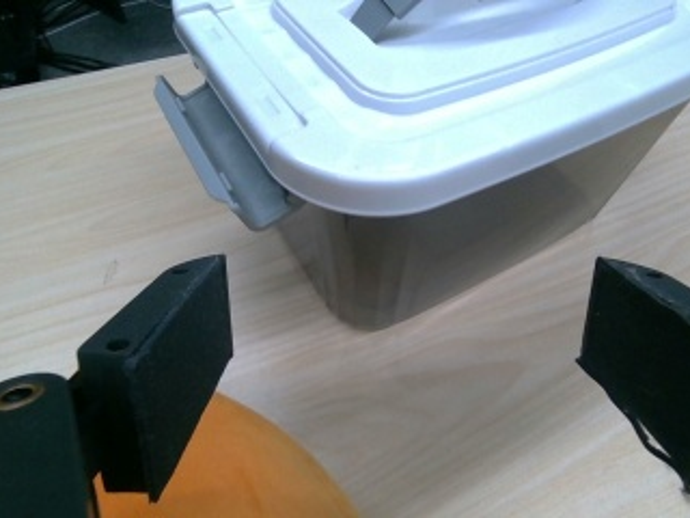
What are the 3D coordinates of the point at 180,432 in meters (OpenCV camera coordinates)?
(-0.027, 0.028, 0.078)

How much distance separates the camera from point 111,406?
6.7 centimetres

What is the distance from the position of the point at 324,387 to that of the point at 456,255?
0.092m

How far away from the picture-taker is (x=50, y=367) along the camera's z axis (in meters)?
0.244

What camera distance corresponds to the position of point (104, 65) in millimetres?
1554

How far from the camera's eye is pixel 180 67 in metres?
0.407

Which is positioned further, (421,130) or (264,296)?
(264,296)

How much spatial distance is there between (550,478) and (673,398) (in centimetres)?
16.3

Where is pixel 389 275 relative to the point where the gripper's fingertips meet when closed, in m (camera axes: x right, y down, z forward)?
(0.005, 0.000, 0.092)

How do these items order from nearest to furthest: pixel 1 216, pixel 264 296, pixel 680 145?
pixel 264 296
pixel 1 216
pixel 680 145

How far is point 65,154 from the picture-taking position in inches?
13.42

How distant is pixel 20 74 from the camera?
1472 millimetres

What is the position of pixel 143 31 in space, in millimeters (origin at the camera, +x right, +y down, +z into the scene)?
(-714, -808, 1686)

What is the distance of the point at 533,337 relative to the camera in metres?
0.251

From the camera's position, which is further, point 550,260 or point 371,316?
point 550,260

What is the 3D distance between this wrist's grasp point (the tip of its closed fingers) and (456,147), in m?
0.053

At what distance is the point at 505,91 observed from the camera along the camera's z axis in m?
0.165

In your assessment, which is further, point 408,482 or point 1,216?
point 1,216

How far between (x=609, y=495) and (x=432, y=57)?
0.204m

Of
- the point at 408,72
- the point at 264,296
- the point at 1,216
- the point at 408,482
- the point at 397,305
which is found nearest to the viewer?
the point at 408,72

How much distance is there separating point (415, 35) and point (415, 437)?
0.177 metres

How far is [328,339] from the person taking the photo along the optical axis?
25.1 cm

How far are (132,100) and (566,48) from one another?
12.90 inches

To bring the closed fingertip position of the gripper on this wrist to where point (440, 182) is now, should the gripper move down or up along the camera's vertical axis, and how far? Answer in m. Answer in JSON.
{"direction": "up", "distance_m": 0.030}

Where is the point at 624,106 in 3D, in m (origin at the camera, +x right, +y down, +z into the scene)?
(0.098, -0.053, 0.158)

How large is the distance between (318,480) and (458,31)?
0.170m

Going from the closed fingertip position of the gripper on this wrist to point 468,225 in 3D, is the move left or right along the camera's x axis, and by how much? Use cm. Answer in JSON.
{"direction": "right", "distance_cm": 3.9}
